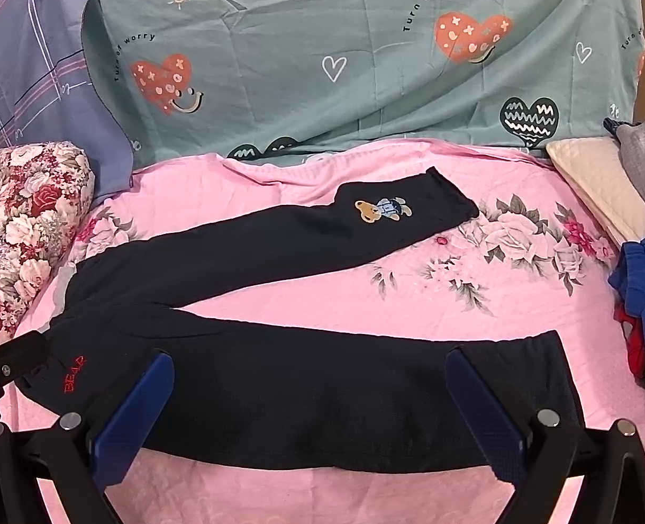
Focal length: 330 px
Camera distance of point <556, 397> (centimetres)? Roughly is fine. Spell it out.
=> Twenty-three centimetres.
Camera distance of point <356, 369> (centimetres)? Roughly is fine. Spell it out.
=> Thirty centimetres.
Camera distance of point <400, 410> (centimetres)? Roughly is fine. Spell it out.
=> Twenty-six centimetres.
Camera distance of point <557, 333> (centimetres)? Roughly is fine. Spell it out.
=> Twenty-seven centimetres.
Camera distance of point <494, 341> (centimetres)? Roughly is fine. Spell it out.
=> Thirty centimetres.
Camera distance of point <451, 242> (centimetres)? Roughly is fine. Spell it out.
=> Forty-two centimetres.
What is the direct line distance between point <451, 242> and point <356, 369> (centimetres)? Roughly is fine. Spell it out.
=> Twenty-two centimetres.
